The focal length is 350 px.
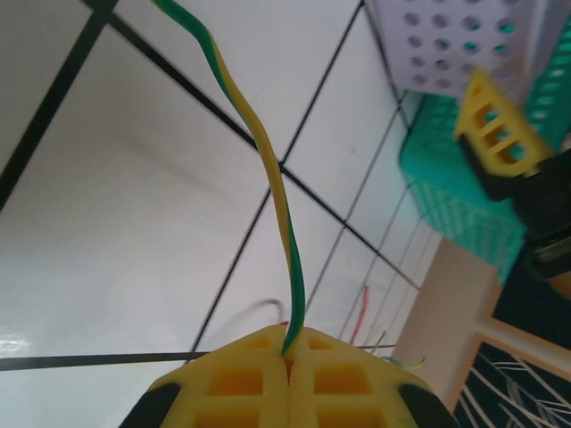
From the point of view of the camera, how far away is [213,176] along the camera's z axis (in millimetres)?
141

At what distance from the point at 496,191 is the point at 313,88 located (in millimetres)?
97

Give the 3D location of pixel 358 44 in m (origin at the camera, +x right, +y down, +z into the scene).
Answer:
(0.041, -0.095, 0.193)

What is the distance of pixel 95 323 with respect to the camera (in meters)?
0.120

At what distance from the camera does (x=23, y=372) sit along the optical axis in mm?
106

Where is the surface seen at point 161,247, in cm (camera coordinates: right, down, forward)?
(-4.6, 1.2, 13.2)

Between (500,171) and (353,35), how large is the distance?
102mm

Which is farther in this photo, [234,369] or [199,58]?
[199,58]

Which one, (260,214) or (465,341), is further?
(465,341)

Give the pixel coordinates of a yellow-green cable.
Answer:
[269, 168]

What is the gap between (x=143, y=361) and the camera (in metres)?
0.143

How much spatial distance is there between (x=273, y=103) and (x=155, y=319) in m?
0.103

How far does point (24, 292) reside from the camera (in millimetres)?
98

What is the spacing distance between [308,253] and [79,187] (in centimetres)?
15.0

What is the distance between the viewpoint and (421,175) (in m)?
0.290

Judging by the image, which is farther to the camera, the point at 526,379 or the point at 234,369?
the point at 526,379

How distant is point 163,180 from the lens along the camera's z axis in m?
0.123

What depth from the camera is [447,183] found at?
272 millimetres
